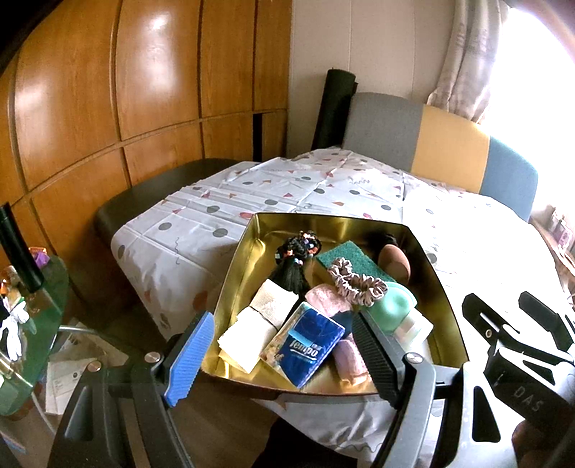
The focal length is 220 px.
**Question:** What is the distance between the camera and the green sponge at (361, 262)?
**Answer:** 29.5 cm.

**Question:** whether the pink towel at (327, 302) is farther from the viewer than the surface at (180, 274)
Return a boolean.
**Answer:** False

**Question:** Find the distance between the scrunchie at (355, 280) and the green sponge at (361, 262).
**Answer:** 5.9 cm.

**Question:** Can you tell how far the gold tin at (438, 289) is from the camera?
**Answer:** 24.0 cm.

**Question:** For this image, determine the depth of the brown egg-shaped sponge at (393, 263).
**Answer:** 28.0 cm.

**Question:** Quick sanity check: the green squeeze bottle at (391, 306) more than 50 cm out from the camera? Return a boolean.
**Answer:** False

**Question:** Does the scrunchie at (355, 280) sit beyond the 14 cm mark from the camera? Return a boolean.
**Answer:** True

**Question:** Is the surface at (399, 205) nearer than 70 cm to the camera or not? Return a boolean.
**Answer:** True

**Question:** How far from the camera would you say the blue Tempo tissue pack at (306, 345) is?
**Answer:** 19.3 cm.

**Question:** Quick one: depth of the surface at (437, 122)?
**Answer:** 72.5 cm.

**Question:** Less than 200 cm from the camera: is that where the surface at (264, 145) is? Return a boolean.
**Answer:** True

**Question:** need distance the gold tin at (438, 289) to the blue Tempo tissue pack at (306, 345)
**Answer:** 19.8 cm.

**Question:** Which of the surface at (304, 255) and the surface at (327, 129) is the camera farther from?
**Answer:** The surface at (327, 129).

